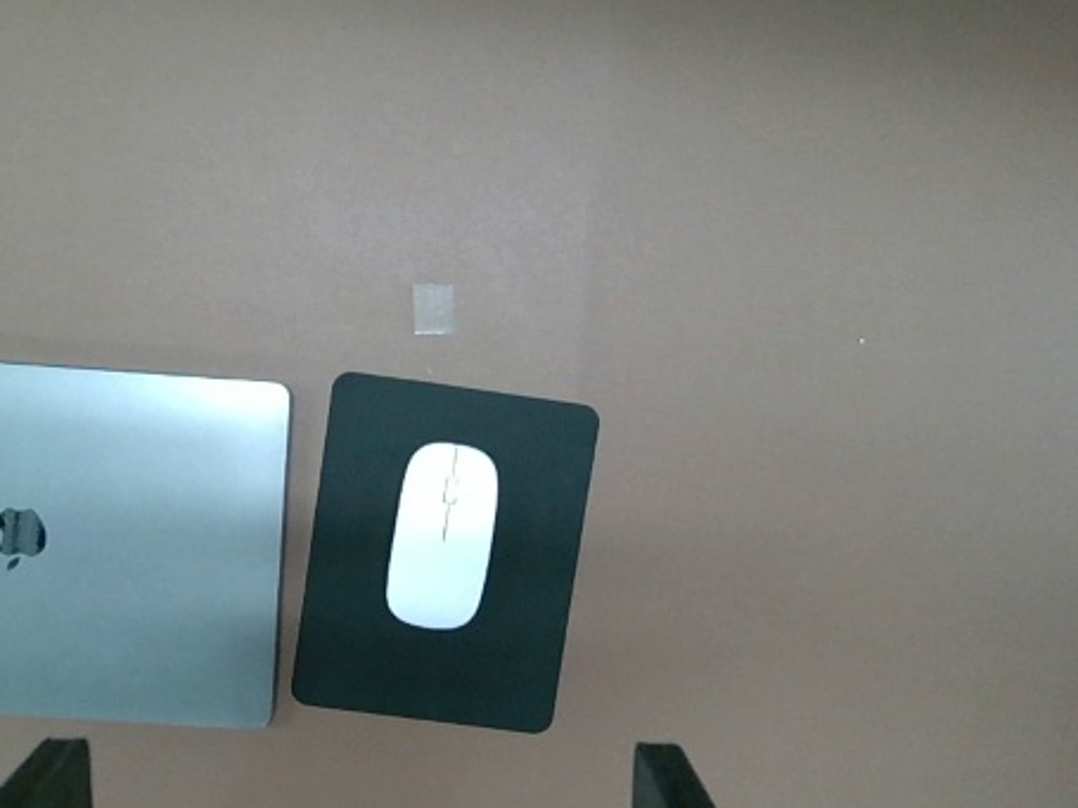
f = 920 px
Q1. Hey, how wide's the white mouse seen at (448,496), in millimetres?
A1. 57

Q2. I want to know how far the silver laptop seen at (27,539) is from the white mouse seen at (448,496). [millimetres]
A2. 251

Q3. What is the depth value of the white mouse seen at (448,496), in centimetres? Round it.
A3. 56

